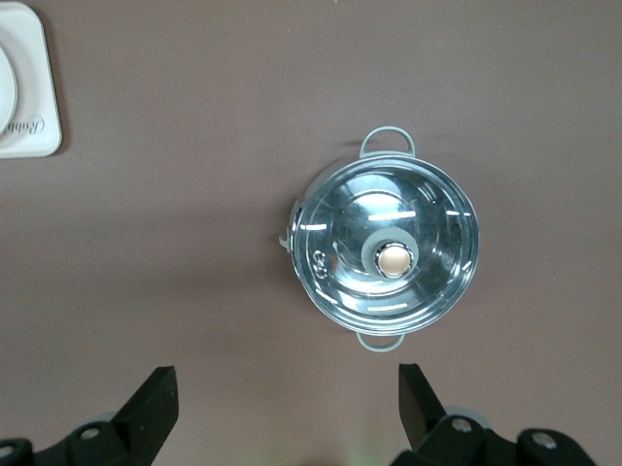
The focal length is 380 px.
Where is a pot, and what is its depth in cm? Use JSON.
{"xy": [388, 254], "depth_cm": 43.5}
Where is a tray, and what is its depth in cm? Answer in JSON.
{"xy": [29, 97], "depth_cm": 57.9}
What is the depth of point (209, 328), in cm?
65.3
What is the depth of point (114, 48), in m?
0.57
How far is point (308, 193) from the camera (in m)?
0.52
